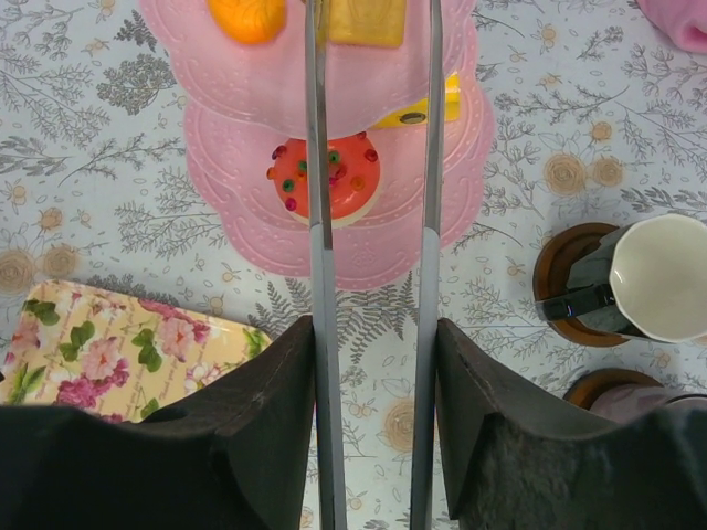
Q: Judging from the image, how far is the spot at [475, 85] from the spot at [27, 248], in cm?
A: approx. 39.5cm
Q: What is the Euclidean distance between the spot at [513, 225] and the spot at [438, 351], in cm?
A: approx. 32.6cm
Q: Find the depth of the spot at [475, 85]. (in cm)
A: approx. 31.0cm
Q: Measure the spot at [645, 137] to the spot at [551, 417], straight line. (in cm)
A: approx. 45.6cm
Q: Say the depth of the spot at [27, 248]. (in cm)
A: approx. 42.6cm
